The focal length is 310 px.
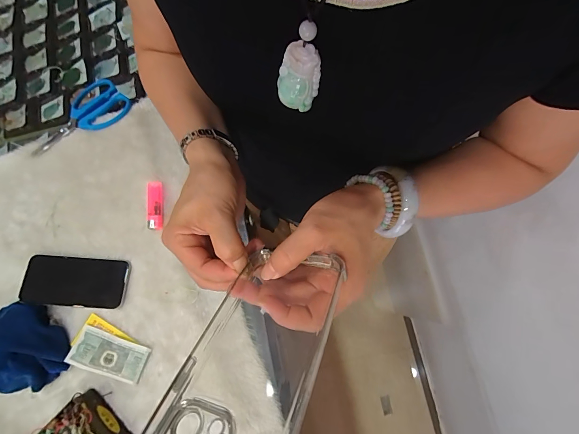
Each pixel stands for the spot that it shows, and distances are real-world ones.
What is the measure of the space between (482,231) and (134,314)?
0.721 m

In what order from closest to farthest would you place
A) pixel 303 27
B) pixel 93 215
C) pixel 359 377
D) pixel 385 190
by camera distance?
pixel 303 27
pixel 385 190
pixel 93 215
pixel 359 377

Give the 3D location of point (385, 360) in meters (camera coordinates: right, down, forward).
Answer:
(0.395, 0.590, 1.255)

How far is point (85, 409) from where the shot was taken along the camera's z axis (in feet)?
1.352

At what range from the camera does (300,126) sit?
39.1cm

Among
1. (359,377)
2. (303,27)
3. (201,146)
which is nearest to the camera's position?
(303,27)

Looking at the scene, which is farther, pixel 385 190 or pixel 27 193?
pixel 27 193

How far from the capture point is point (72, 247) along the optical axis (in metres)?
0.500

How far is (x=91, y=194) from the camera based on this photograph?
51.9 cm

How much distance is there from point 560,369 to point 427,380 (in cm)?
70.4

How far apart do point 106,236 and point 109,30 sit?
21.01 inches

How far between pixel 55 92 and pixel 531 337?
1.193 meters

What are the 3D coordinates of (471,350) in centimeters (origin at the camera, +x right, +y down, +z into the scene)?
(51.1, 37.4, 85.8)

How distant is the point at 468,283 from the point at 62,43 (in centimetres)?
117.6

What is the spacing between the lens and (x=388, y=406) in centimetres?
123.0

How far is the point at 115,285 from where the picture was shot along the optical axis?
476 millimetres

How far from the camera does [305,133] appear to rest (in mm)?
392

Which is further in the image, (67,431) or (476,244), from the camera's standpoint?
(476,244)

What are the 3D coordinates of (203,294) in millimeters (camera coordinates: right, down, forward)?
(-138, 125, 492)

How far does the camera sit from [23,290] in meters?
0.474

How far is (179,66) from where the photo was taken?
1.096ft

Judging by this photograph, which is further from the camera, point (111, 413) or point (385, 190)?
point (111, 413)

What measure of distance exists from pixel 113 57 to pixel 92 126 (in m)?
0.264
